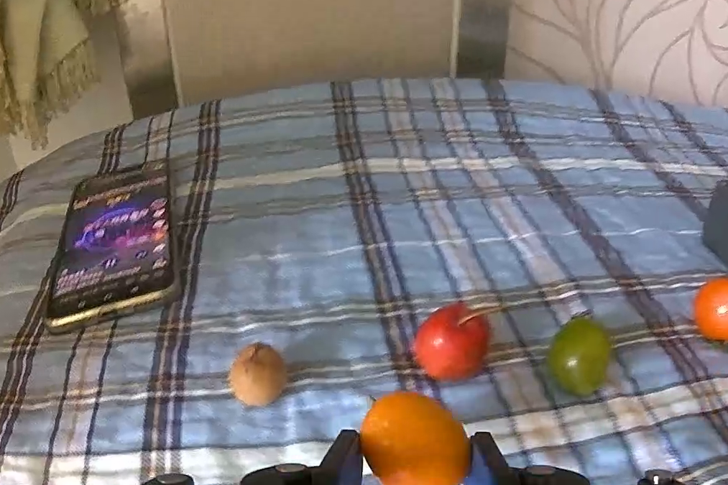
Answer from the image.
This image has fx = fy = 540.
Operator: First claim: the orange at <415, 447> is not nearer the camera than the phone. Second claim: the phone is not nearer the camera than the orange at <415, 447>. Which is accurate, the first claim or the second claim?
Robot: The second claim.
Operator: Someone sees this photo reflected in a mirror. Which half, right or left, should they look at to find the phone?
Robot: Right.
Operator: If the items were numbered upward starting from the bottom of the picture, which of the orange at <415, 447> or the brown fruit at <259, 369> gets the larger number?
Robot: The brown fruit.
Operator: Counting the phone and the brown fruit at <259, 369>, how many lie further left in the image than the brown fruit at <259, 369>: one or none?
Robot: One.
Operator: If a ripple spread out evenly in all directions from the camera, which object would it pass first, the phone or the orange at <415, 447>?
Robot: The orange.
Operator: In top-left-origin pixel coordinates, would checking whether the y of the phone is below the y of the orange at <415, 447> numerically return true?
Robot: Yes.
